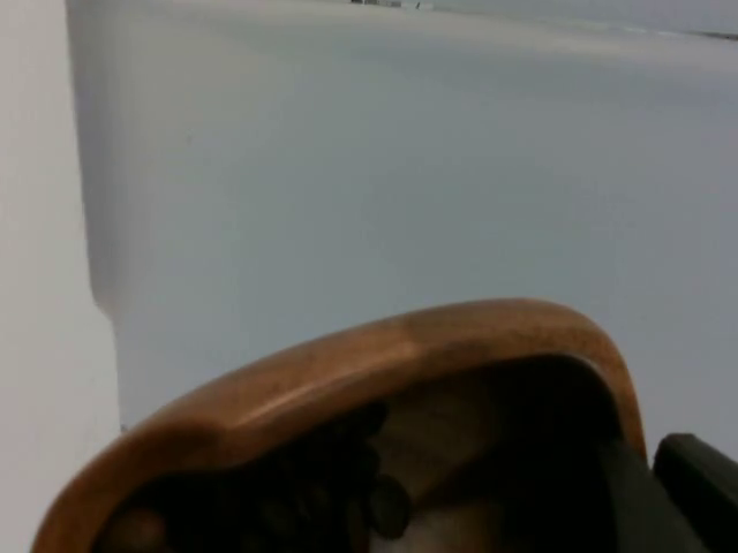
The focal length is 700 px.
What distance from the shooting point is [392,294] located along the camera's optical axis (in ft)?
1.73

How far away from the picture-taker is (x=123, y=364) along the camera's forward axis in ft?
2.10

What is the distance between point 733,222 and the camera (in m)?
0.44

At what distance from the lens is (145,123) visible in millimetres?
545

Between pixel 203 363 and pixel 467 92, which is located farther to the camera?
pixel 203 363

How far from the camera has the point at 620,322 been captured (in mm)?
481

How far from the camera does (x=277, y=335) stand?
0.57 m

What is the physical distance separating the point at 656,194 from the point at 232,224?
30.7cm

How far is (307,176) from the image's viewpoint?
0.52 m

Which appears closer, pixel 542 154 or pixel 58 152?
pixel 542 154

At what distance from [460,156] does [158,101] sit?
23.4cm

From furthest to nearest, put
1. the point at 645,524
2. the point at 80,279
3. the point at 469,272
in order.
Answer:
1. the point at 80,279
2. the point at 469,272
3. the point at 645,524

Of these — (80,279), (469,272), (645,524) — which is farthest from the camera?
(80,279)

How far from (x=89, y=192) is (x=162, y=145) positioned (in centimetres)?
8.7

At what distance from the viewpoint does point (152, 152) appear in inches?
21.75

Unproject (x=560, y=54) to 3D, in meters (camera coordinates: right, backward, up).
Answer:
(0.120, -0.440, 0.151)

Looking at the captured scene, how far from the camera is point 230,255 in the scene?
0.56 m

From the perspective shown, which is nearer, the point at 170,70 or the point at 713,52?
the point at 713,52

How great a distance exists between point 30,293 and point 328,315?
0.715 ft

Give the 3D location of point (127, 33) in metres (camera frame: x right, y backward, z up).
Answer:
(-0.177, -0.524, 0.194)

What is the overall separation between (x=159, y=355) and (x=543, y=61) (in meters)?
0.40

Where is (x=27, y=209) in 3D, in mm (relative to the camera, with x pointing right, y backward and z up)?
(-239, -499, 62)

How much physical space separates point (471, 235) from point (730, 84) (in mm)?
180
